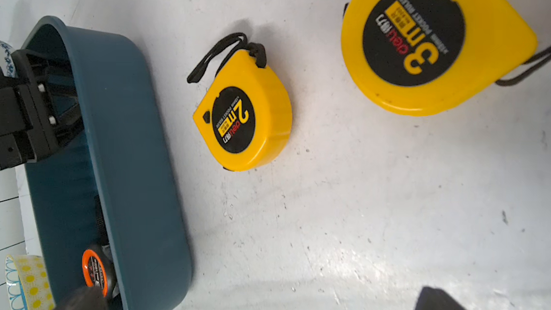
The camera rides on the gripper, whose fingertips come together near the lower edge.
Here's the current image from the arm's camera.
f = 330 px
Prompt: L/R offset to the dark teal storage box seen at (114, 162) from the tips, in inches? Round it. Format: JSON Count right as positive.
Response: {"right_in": -4}

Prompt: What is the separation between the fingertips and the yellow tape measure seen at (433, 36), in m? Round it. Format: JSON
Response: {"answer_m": 0.10}

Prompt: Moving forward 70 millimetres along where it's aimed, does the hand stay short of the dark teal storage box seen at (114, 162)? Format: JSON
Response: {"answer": true}

